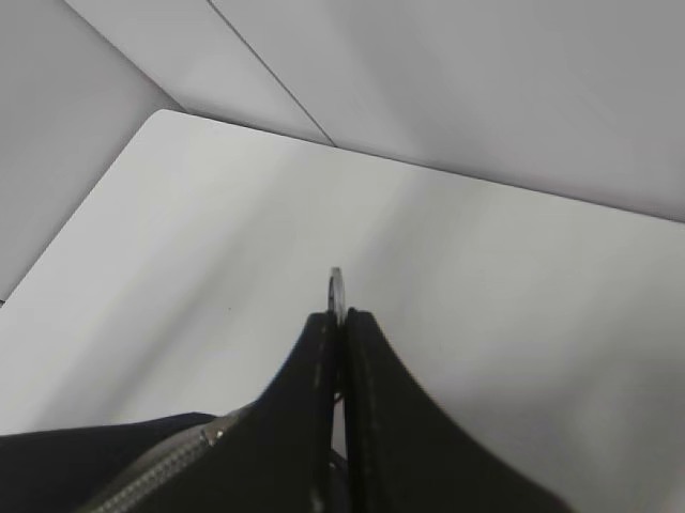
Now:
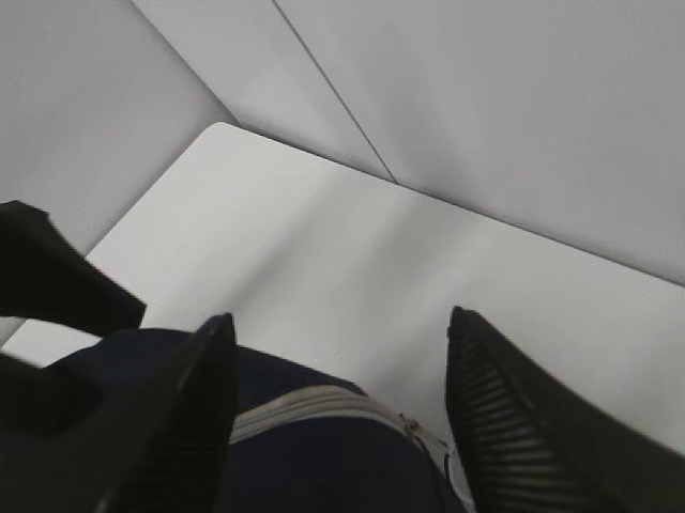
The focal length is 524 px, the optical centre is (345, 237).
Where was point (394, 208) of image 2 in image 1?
[337, 174]
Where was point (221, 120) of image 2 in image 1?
[163, 107]
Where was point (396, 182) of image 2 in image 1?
[334, 144]
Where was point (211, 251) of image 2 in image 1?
[157, 243]
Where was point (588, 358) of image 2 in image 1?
[538, 303]
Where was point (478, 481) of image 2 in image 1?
on the gripper
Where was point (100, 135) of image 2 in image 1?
[33, 134]
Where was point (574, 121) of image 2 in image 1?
[487, 34]
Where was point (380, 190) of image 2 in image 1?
[322, 157]
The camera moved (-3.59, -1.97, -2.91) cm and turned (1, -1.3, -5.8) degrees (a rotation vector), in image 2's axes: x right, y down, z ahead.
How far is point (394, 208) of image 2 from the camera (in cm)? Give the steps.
Match in image 1: (337, 174)
Lens distortion: small
Corrected for the turn = (337, 174) rotated by (-1, 1.3, 5.8) degrees = (355, 183)
Shift in x = 355 − 394 = -39 px
Pixels from centre = 355 − 345 = 10 px
Depth = (focal length × move right − pixels from centre × move ahead) ÷ shift = (524 × (-3.59) − 10 × (-2.91)) ÷ (-39) = (-1881.16 − (-29.1)) ÷ (-39) = -1852.06 ÷ (-39) = 47.5 cm
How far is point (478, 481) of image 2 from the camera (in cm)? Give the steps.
Match in image 1: it moves with the camera, so can't triangulate
Depth ≈ 9.9 cm
